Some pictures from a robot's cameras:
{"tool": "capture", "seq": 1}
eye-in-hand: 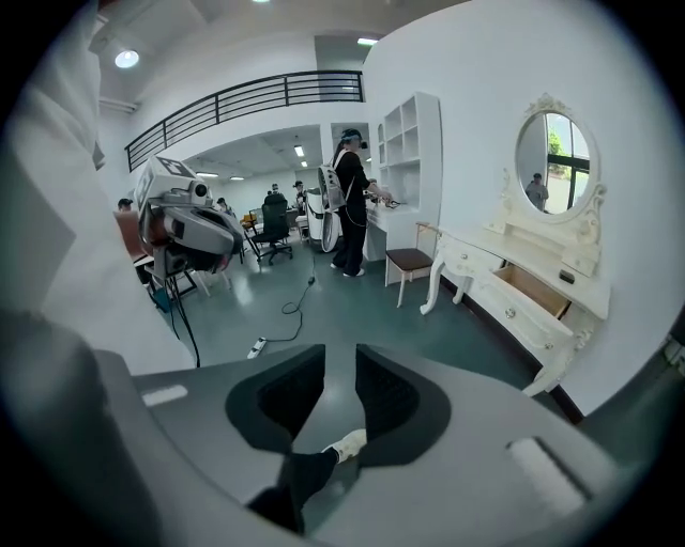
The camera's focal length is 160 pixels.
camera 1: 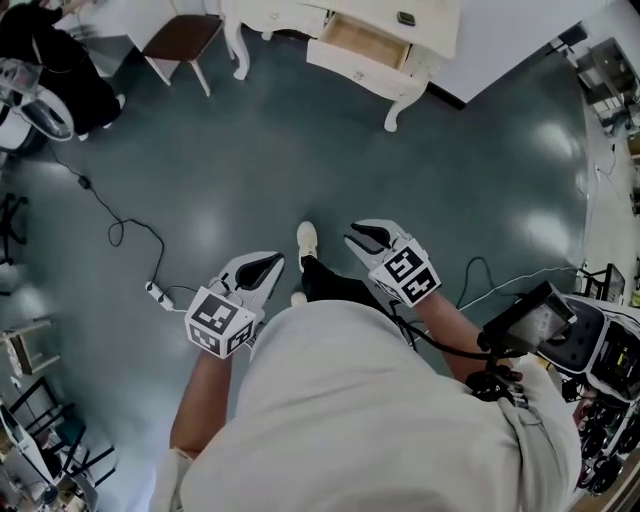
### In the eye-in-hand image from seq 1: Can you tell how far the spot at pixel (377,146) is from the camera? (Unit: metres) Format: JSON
{"result_m": 2.03}

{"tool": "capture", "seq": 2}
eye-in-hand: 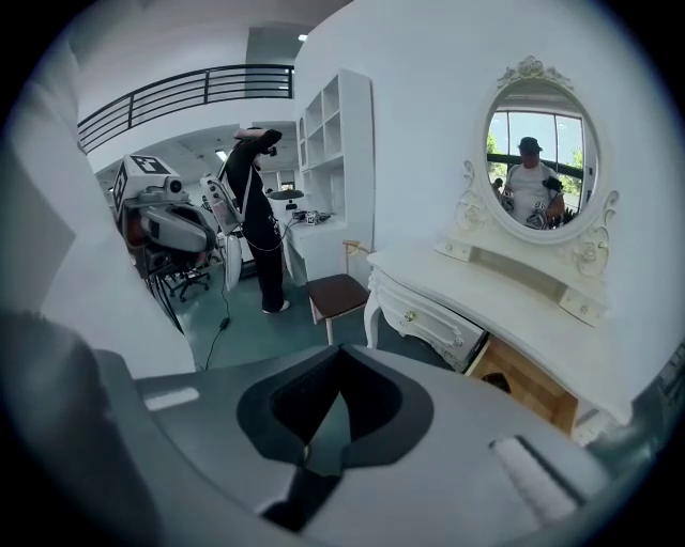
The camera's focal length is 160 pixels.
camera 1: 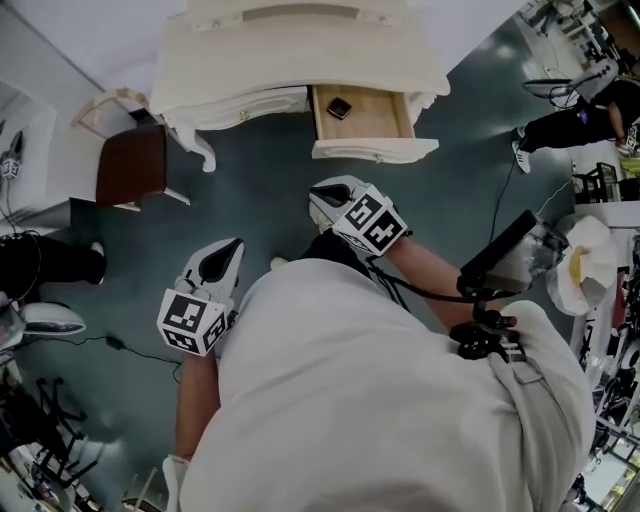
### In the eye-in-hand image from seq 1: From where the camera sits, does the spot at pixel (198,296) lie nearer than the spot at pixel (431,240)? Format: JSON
{"result": false}

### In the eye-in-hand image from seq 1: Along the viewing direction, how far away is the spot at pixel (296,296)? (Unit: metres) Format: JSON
{"result_m": 1.78}

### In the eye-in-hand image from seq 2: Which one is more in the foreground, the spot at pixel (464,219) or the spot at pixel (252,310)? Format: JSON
{"result": "spot at pixel (464,219)"}

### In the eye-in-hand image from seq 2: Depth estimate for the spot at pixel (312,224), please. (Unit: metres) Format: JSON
{"result_m": 1.31}

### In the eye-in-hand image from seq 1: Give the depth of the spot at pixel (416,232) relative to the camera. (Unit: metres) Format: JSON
{"result_m": 1.58}

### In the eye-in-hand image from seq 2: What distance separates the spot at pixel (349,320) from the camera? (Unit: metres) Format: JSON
{"result_m": 1.41}

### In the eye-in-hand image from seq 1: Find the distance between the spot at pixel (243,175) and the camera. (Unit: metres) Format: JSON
{"result_m": 4.00}

